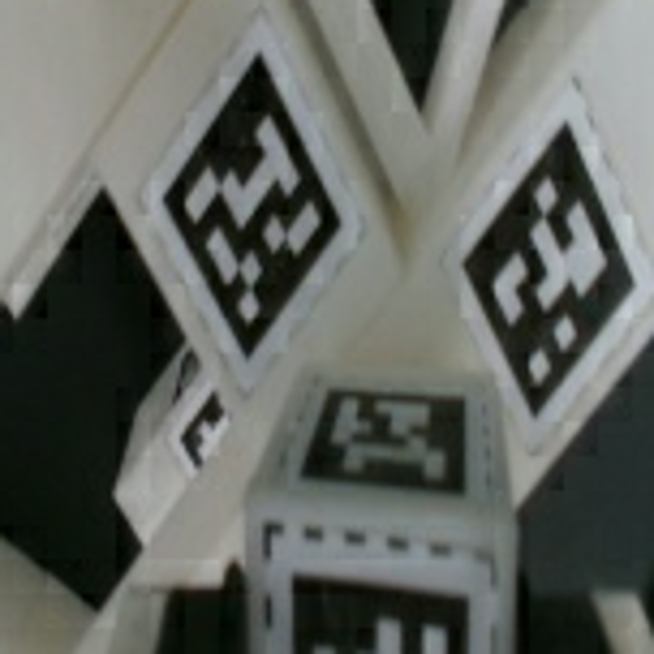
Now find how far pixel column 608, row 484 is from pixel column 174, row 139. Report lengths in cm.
17.7 centimeters.

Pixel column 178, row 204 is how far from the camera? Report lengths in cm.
10.7 centimeters.

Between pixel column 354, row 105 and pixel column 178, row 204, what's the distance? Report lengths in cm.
3.0 centimeters.

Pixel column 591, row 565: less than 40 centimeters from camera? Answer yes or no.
Yes.

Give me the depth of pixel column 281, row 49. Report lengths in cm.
10.3 centimeters.

